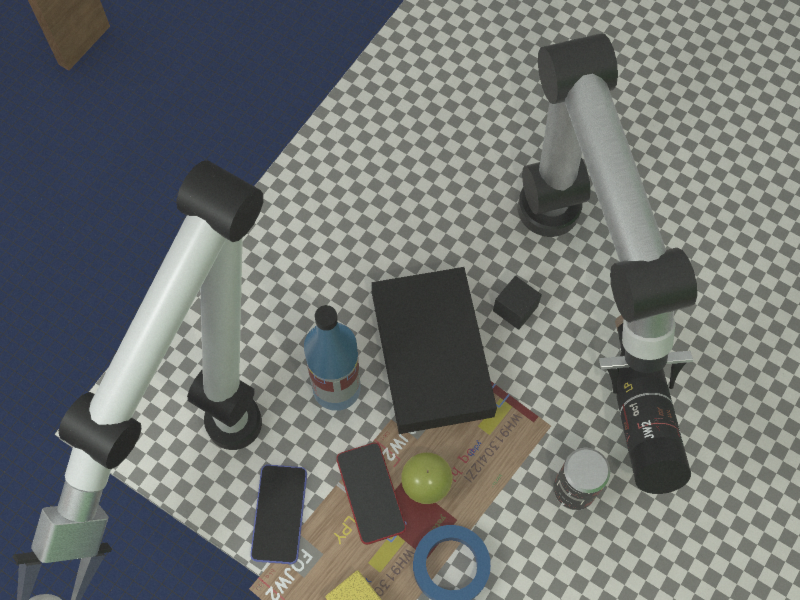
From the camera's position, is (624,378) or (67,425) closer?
(67,425)

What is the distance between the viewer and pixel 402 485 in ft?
5.34

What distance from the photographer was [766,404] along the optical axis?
1.72 meters

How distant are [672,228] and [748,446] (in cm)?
38.6

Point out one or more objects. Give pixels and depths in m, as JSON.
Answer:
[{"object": "can", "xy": [581, 478], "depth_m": 1.542}, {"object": "cube", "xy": [517, 302], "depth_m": 1.723}]

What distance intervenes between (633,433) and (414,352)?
366 millimetres

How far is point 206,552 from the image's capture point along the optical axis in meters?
2.49

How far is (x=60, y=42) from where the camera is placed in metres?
2.90

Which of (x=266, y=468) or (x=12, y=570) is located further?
(x=12, y=570)

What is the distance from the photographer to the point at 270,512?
5.362ft

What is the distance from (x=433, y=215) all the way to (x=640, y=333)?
0.50 meters

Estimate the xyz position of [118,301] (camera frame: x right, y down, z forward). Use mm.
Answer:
(-707, 4, 2734)

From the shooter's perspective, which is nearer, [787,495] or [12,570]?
[787,495]

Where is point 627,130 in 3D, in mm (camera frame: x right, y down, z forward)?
(399, -298, 1911)

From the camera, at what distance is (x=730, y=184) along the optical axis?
6.134 ft

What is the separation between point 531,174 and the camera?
172.8cm

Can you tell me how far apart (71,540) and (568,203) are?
91.0 centimetres

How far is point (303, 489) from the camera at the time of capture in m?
1.65
